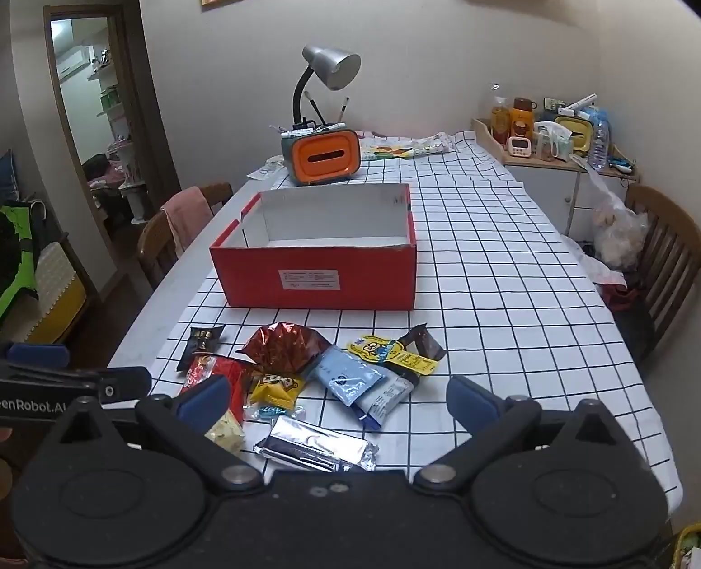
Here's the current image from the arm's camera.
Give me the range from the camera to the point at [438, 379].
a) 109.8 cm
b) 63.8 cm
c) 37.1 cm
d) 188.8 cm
c)
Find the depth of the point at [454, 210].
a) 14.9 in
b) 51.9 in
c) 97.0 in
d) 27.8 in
d)
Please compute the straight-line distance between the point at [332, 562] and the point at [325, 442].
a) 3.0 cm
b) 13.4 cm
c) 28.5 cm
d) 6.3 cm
c)
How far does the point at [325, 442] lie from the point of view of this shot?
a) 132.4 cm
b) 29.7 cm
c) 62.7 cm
b)
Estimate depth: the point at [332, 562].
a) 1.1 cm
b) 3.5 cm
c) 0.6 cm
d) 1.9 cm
b)
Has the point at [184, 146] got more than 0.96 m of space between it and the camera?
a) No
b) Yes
b)
